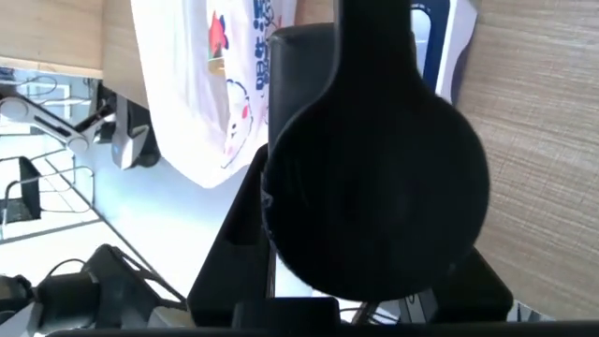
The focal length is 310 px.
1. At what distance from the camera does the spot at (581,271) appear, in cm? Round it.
23 centimeters.
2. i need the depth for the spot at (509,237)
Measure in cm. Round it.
25 centimeters.
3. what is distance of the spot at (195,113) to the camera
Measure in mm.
392 millimeters.
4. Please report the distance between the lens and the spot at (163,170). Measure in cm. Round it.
207 centimeters.
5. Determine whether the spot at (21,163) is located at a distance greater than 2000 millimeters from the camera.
Yes.
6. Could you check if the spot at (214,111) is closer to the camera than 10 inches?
No.
